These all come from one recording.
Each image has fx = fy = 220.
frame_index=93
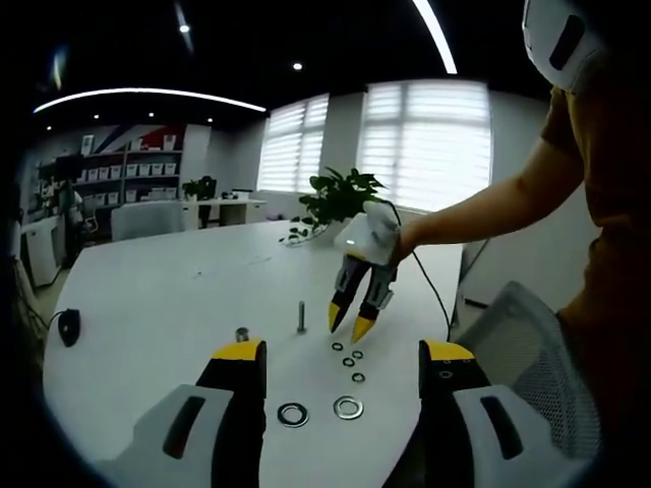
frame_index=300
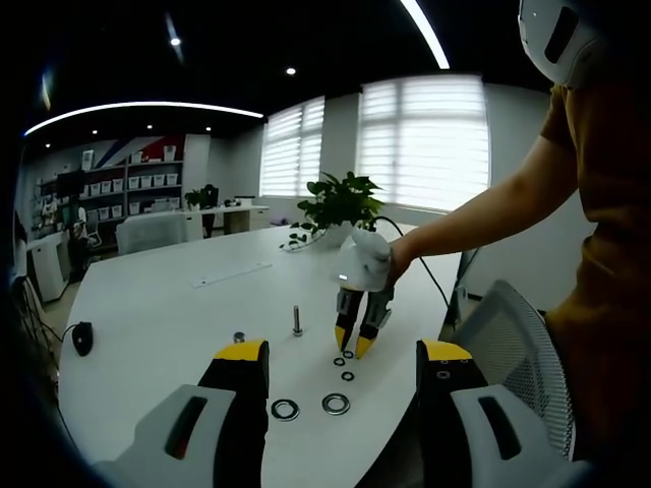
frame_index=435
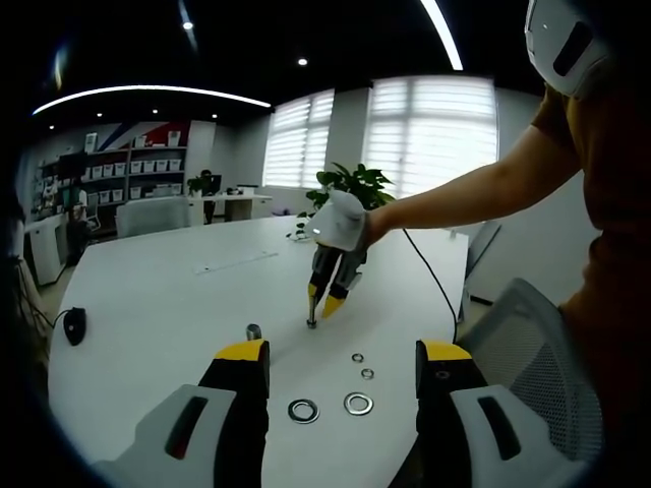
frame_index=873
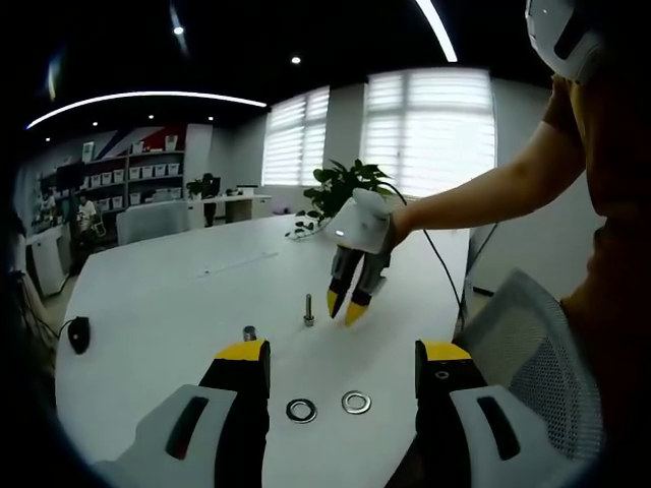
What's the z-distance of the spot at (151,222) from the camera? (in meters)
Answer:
Approx. 1.08 m.
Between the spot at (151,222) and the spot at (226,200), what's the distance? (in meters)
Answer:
Approx. 1.79 m.
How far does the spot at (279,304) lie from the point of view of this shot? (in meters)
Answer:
Approx. 0.41 m.
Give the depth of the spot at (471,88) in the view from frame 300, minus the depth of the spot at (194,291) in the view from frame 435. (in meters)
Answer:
1.20 m.
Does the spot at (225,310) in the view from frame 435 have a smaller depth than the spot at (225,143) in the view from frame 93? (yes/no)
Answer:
Yes.
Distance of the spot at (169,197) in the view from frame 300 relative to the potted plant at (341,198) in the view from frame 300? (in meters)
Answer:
Approx. 4.28 m.
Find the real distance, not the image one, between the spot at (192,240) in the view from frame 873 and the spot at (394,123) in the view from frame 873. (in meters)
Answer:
Approx. 2.53 m.
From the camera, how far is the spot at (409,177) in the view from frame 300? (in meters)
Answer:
Approx. 2.34 m.
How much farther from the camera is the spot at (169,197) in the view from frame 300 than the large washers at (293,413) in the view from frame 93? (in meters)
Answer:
3.20 m.
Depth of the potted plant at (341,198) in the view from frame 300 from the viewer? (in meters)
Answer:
Approx. 1.00 m.
